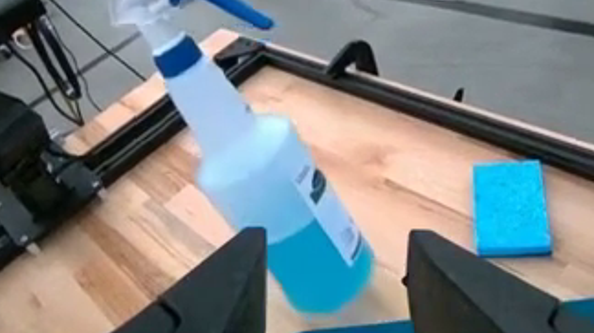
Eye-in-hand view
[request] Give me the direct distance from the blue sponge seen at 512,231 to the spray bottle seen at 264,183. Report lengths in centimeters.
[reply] 24.7 cm
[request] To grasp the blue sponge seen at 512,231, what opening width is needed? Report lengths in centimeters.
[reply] 6.1 cm
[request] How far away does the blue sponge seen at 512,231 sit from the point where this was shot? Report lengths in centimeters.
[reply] 53.1 cm
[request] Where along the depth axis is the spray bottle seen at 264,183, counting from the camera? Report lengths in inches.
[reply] 16.7 in
